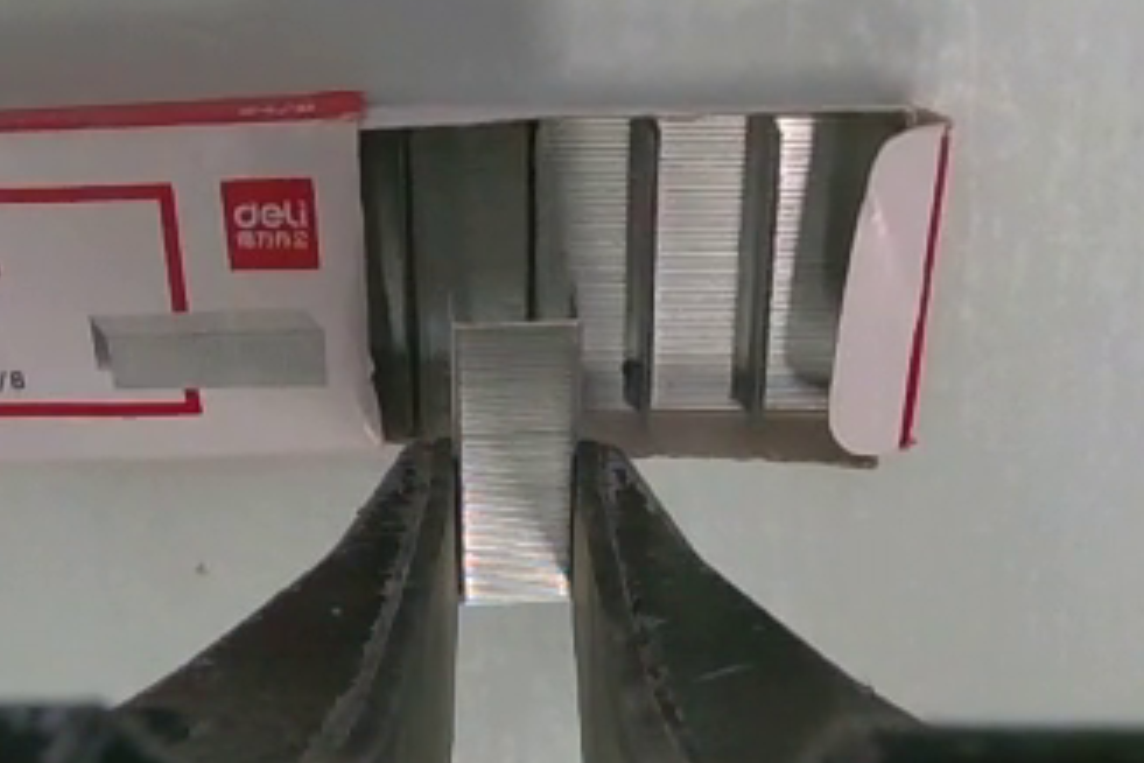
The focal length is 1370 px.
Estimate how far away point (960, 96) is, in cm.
14.5
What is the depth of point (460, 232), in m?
0.144
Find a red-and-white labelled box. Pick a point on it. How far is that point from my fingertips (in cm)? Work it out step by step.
Where the fingertips would meet: pixel (519, 478), depth: about 14.9 cm
Red-and-white labelled box: pixel (99, 281), depth: about 14.5 cm
Forward = object depth - fingertip depth = 14.5 - 14.9 = -0.4 cm
Right of the fingertips: about -4.4 cm
Down from the fingertips: about -2.1 cm
Total distance = sqrt(forward^2 + right^2 + down^2) = sqrt((-0.4)^2 + (-4.4)^2 + (-2.1)^2) = 4.9 cm
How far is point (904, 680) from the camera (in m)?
0.171
